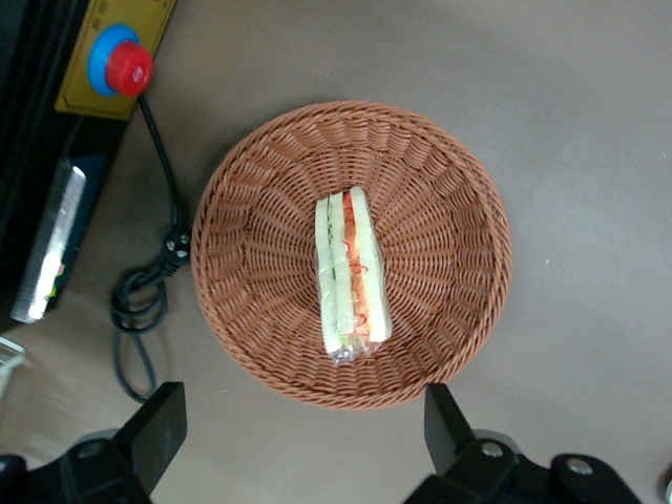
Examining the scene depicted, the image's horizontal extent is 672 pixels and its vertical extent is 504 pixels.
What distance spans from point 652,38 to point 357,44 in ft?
0.850

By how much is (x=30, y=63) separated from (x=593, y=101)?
45.4 centimetres

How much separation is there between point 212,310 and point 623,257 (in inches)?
16.13

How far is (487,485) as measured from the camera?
0.293 ft

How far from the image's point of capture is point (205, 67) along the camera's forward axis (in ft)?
1.279

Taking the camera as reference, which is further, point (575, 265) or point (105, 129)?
point (575, 265)

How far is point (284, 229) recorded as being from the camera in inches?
16.04

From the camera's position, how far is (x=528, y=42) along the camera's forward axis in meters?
0.365

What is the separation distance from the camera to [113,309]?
43.5 centimetres

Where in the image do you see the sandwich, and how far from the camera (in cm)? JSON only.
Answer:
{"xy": [351, 276], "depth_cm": 33.2}

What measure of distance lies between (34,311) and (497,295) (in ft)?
1.338

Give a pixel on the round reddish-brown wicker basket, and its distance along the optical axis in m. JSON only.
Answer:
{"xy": [242, 210], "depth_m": 0.400}

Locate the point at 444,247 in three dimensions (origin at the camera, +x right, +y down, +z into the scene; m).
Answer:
(0.104, -0.010, 0.399)

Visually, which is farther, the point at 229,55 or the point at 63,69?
the point at 229,55

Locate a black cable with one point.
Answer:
(142, 305)

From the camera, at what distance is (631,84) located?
1.205 ft

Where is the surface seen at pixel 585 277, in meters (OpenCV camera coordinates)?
(0.252, 0.021, 0.413)

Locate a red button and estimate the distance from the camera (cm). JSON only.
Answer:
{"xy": [116, 63], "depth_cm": 31.2}

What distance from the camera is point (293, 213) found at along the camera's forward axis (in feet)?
1.320

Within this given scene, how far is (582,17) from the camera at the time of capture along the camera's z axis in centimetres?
35.8

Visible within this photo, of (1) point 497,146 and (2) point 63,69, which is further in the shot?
(1) point 497,146
